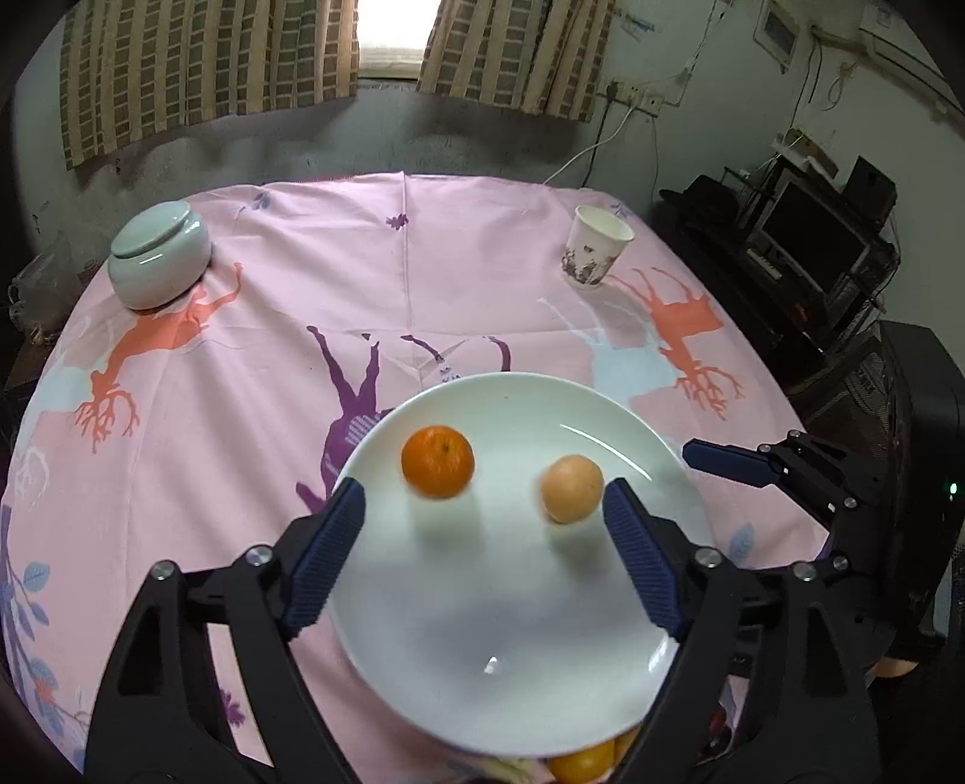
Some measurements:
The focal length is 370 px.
Side to side, the width of the orange at (438, 461) is about 0.045m.
The scene depth at the yellow-brown pear at (572, 489) is 0.221m.
Between the patterned paper cup at (594, 255) and the white plate at (482, 663), the one that lies farther from the camera is the patterned paper cup.
